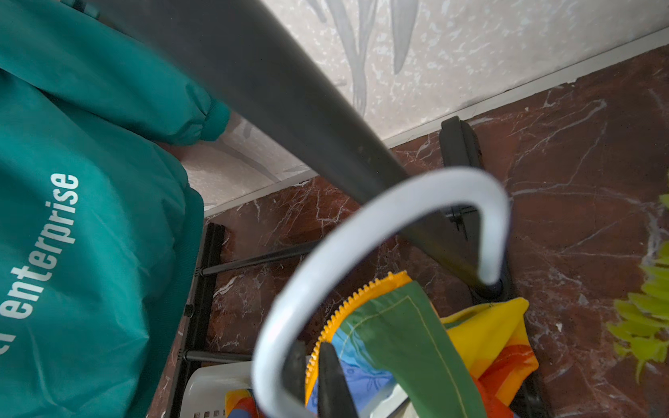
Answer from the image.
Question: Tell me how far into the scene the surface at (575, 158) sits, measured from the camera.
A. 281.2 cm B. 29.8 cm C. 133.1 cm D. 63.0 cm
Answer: B

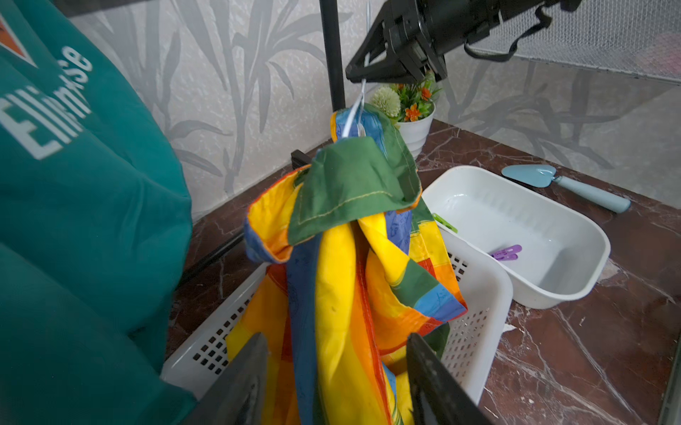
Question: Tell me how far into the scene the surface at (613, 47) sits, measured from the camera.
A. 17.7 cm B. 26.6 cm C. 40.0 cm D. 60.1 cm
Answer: C

